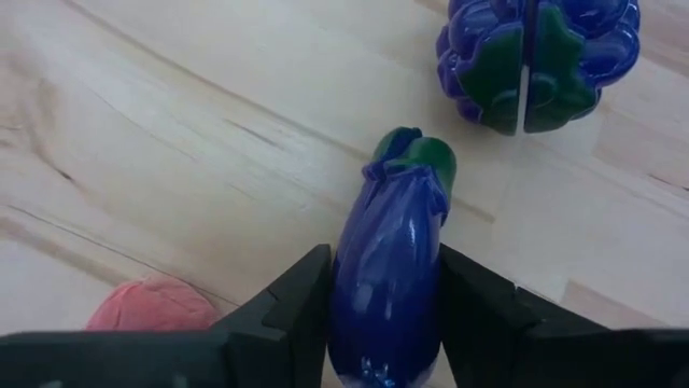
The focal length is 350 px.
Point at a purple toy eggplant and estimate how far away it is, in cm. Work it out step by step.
Pixel: (389, 260)
Edge pixels: (336, 253), (438, 263)
Apparent size = sqrt((438 - 336)^2 + (263 - 253)^2) = 102 px
True size: about 2.6 cm
Depth = focal length * true size / apparent size = 350 * 2.6 / 102 = 8.9 cm
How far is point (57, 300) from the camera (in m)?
0.107
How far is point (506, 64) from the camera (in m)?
0.083
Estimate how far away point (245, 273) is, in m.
0.112
